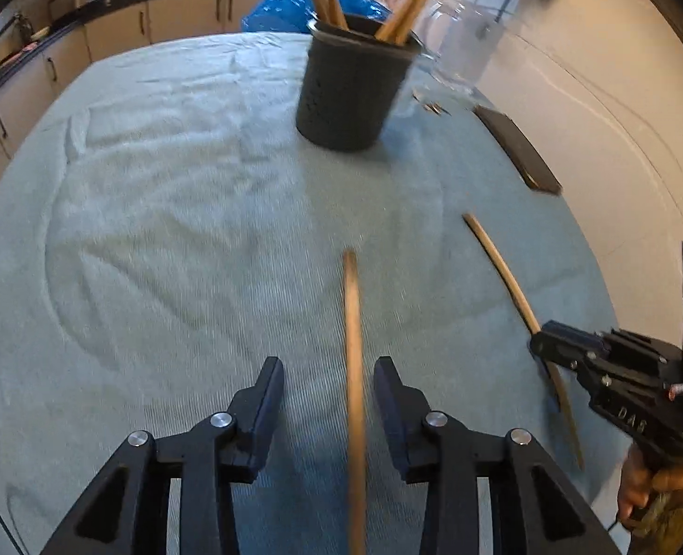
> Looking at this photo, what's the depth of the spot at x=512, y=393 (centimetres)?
15.3 centimetres
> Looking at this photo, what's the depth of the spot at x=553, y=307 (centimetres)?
19.8 centimetres
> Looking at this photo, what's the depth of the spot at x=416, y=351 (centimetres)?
15.2 centimetres
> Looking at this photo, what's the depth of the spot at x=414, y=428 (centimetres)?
7.6 centimetres
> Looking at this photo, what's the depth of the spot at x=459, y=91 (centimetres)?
36.9 centimetres
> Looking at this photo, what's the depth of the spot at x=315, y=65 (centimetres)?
15.7 centimetres
